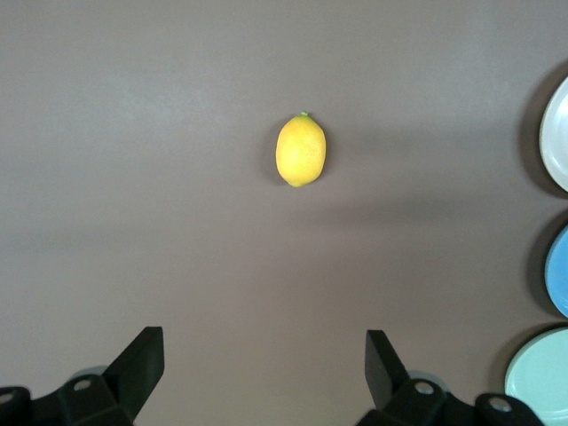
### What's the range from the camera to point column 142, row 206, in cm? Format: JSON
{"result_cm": 49.2}

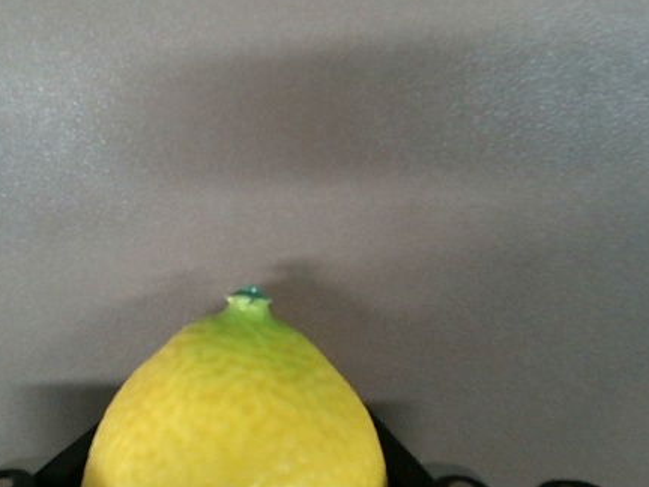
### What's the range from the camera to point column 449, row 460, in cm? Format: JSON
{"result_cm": 16.1}

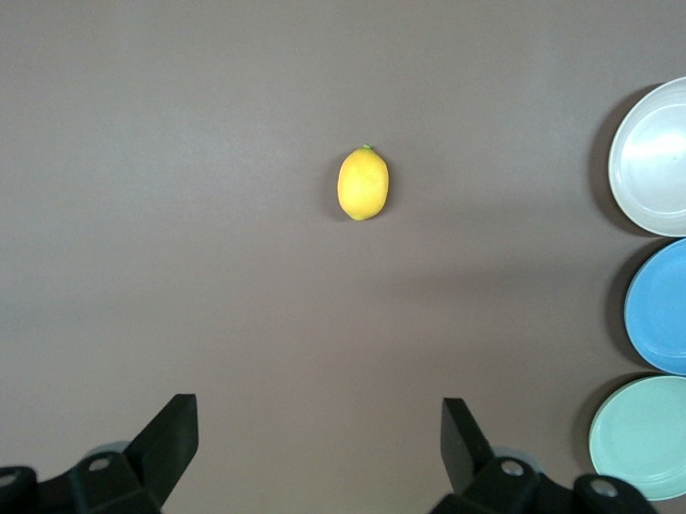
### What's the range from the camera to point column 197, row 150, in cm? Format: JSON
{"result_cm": 54.6}

